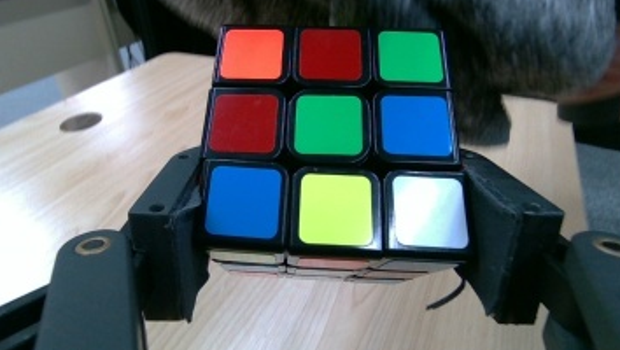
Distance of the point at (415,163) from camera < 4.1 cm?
No.
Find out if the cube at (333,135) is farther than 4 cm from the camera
Yes.
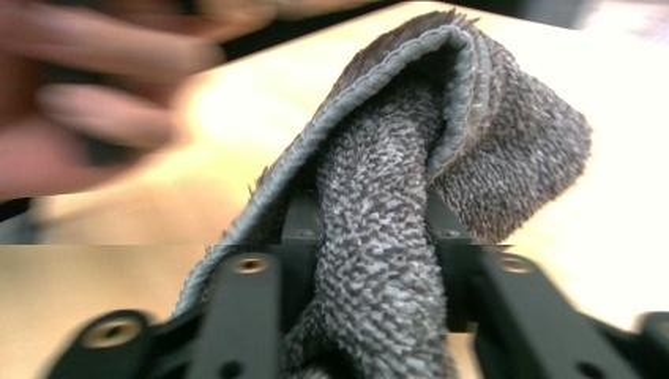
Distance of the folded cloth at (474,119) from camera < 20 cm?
Yes.
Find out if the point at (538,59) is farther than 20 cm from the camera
Yes.
